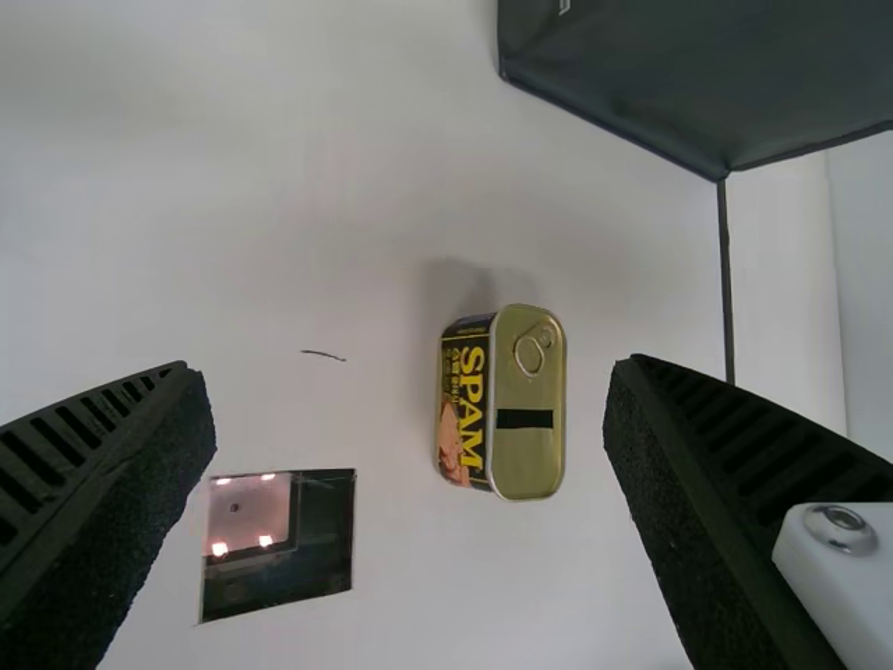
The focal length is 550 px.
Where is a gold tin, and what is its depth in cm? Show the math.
Position in the image: (504, 359)
Edges: (499, 496), (502, 309)
Apparent size = √((502 - 499)² + (496 - 309)²) = 187 px
Physical size ≈ 9.1 cm
Depth = focal length × physical size / apparent size = 550 × 9.1 / 187 = 26.8 cm
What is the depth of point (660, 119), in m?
0.400
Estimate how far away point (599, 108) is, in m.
0.383
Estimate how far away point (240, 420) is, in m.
0.240
